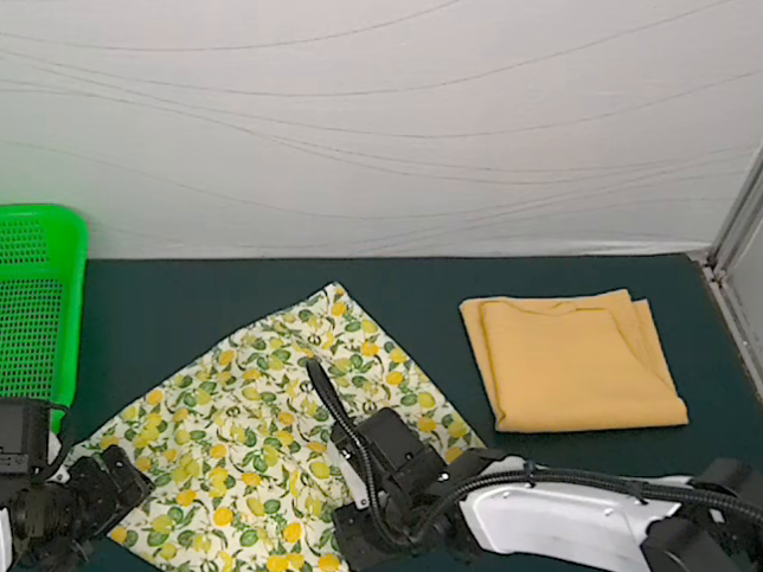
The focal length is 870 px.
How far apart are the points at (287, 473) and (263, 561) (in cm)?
10.8
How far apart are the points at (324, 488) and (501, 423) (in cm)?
23.8
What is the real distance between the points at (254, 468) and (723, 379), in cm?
62.5
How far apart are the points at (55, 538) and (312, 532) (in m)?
0.30
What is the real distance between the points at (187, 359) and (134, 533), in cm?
26.3
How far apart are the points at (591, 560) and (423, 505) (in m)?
0.15
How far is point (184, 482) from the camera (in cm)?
98.8
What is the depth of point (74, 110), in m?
1.08
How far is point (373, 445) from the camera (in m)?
0.76
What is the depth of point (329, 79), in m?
1.06
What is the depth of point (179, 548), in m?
0.93
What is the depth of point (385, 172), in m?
1.17
